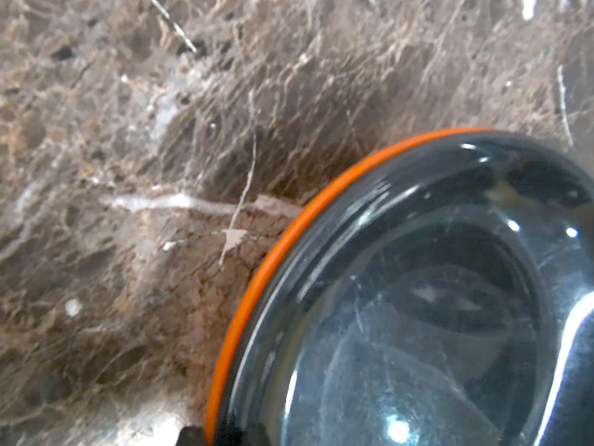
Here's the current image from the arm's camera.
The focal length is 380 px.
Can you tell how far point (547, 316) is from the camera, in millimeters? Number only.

149

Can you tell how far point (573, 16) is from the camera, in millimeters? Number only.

159

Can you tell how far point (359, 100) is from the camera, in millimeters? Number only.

123

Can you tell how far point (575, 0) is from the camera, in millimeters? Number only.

158

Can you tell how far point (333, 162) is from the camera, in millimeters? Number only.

121

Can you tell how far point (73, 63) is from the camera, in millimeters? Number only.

85

